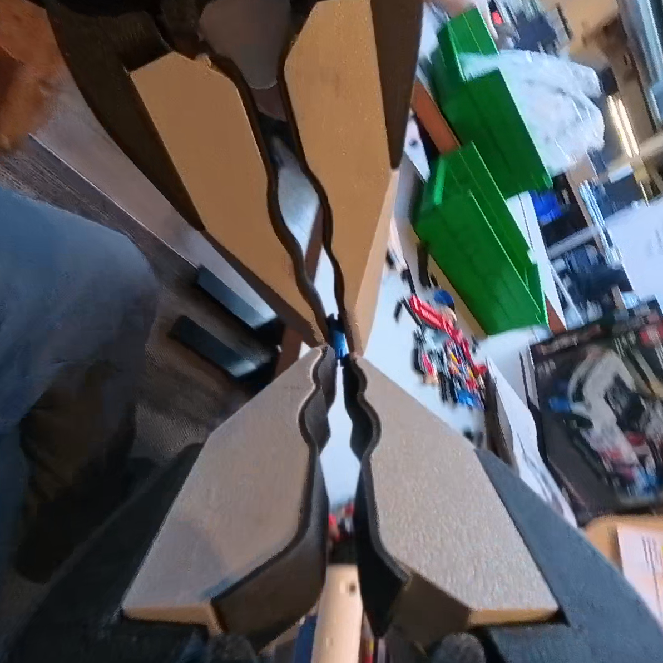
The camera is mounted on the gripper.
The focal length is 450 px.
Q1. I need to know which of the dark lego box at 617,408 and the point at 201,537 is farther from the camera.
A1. The dark lego box at 617,408.

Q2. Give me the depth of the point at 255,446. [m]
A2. ~0.09m.

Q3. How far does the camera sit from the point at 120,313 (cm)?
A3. ~46cm.

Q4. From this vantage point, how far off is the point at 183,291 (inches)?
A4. ~49in.

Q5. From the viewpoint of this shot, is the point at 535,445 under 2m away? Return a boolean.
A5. True

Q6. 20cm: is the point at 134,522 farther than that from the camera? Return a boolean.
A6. False

